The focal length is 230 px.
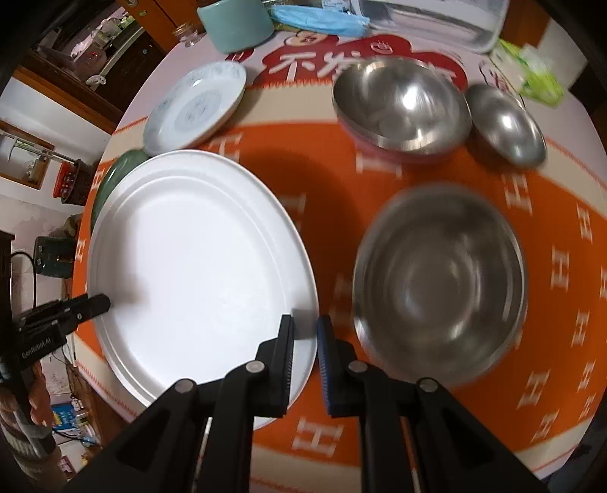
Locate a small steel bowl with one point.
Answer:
[505, 126]

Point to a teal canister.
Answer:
(236, 23)

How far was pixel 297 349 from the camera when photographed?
0.422ft

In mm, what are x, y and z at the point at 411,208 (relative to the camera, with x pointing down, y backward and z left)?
(-38, -152, -77)

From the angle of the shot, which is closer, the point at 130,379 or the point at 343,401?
the point at 343,401

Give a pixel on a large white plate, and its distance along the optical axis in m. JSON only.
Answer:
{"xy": [197, 266], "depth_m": 0.151}

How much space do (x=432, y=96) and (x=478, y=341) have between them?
0.711 feet

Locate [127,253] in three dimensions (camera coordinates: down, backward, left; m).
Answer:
(-0.007, -0.159, 0.155)

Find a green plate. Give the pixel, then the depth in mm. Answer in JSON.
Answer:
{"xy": [114, 178], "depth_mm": 279}

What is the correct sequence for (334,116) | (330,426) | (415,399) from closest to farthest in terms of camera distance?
1. (415,399)
2. (330,426)
3. (334,116)

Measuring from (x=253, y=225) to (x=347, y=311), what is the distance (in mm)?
112

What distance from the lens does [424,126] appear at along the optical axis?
163mm

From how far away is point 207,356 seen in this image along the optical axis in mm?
151

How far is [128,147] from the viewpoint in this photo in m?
0.29

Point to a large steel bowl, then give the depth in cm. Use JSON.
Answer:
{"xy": [439, 281], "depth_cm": 18.1}

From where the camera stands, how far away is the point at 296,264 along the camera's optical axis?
0.411 feet

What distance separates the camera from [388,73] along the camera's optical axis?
15.1 cm

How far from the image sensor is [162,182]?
140 millimetres

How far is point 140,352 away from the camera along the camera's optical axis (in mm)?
161

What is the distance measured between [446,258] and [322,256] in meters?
0.11

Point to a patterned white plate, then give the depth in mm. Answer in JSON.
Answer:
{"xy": [197, 105], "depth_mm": 259}

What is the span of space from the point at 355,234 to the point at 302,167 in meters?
0.09

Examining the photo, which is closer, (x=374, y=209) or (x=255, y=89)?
(x=374, y=209)
